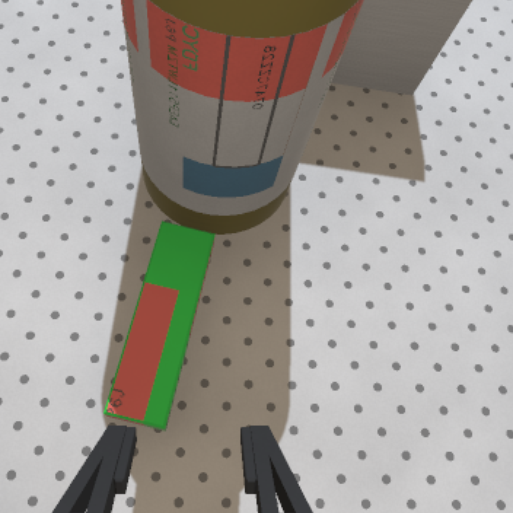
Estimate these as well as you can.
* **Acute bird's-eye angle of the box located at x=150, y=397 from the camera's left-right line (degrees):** 79
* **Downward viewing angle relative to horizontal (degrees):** 65
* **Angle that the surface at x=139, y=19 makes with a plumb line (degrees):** 0
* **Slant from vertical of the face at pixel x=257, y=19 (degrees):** 0
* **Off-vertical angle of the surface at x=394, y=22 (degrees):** 0
